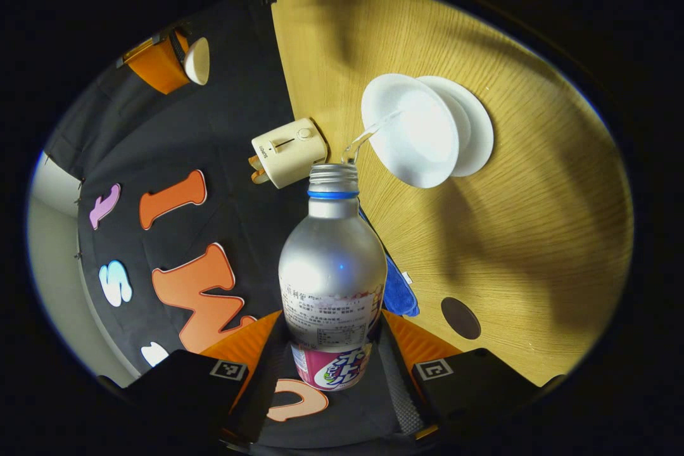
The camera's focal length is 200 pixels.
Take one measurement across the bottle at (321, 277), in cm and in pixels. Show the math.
Physical size ≈ 5.1 cm
Endpoints: (279, 277), (386, 277)
Size in pixels = 386 - 279 = 107 px
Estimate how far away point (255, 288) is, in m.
0.423
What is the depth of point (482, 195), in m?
0.120
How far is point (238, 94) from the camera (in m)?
0.460
